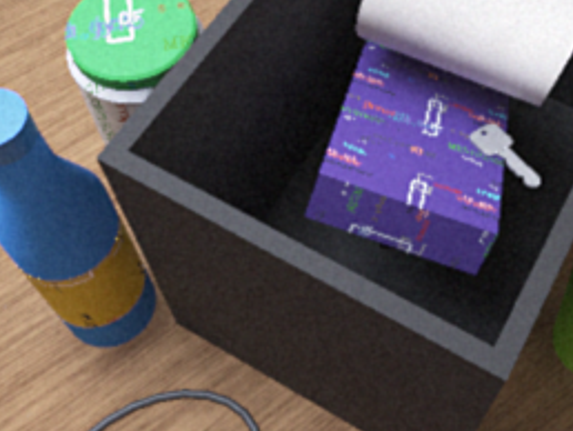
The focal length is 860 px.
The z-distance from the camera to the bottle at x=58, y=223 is four hundred forty-five millimetres.
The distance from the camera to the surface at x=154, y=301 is five hundred ninety millimetres.
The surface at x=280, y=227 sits six hundred eleven millimetres from the camera.
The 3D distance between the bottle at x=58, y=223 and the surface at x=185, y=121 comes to eighty-two millimetres.
